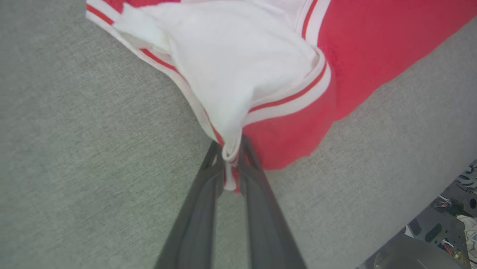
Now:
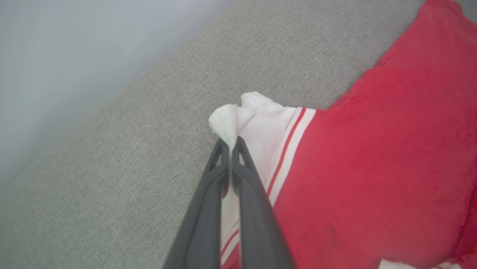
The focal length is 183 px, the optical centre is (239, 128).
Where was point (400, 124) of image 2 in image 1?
out of view
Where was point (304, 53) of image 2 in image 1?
out of view
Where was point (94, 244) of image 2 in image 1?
out of view
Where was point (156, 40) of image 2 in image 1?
out of view
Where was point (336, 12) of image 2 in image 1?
out of view
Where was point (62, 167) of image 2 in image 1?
out of view
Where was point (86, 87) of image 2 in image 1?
out of view
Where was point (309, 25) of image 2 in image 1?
out of view
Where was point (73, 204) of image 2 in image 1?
out of view
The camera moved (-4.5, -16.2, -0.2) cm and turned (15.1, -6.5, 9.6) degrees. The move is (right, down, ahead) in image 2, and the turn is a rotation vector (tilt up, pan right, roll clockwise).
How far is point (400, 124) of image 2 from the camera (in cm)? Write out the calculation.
In image 1: out of view, so can't triangulate
Depth by eye: about 19.3 cm
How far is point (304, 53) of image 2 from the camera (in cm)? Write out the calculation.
In image 1: out of view, so can't triangulate
Depth by eye: about 23.8 cm
